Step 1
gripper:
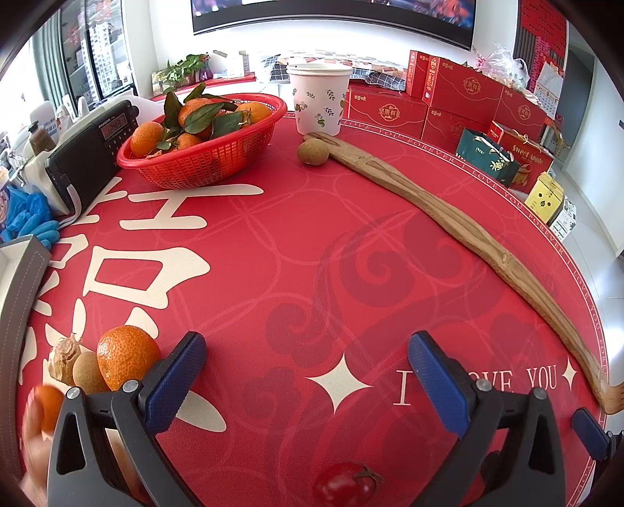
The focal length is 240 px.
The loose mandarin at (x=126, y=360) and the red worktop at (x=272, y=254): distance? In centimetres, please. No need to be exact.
Looks like 10 centimetres.
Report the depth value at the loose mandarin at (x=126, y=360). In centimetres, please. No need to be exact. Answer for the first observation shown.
I'd estimate 7 centimetres.
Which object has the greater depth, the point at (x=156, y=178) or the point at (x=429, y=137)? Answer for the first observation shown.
the point at (x=429, y=137)
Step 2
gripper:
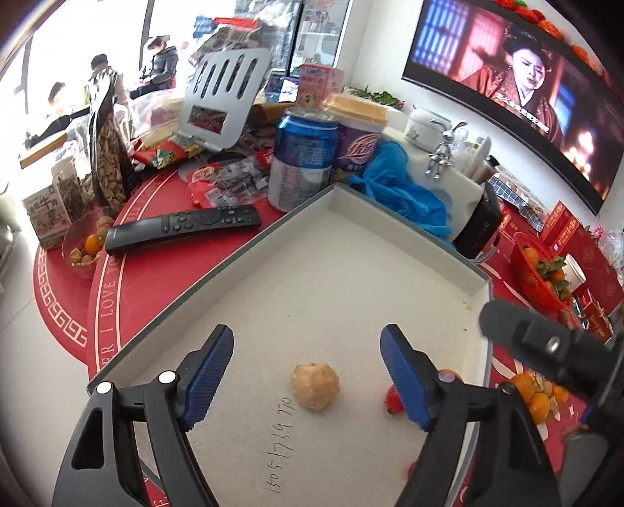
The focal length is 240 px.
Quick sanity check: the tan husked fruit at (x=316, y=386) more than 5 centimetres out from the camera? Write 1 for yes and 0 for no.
1
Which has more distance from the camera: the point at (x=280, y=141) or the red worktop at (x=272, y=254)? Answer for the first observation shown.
I think the point at (x=280, y=141).
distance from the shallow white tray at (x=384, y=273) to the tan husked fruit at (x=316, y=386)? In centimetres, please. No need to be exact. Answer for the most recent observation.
~14 centimetres
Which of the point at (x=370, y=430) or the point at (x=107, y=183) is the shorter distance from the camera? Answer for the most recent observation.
The point at (x=370, y=430) is nearer the lens.
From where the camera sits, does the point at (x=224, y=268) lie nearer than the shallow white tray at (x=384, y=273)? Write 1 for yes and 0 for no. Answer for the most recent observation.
1
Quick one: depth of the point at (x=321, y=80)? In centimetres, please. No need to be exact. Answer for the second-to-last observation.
That's 18 centimetres.
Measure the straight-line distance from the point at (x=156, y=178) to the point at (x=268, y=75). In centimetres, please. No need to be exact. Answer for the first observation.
130 centimetres or so.
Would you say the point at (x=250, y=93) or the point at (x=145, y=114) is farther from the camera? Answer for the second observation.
The point at (x=145, y=114).
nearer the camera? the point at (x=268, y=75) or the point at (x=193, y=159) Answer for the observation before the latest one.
The point at (x=193, y=159) is nearer.
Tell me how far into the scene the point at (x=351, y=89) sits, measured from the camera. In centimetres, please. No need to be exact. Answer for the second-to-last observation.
About 93 centimetres from the camera.
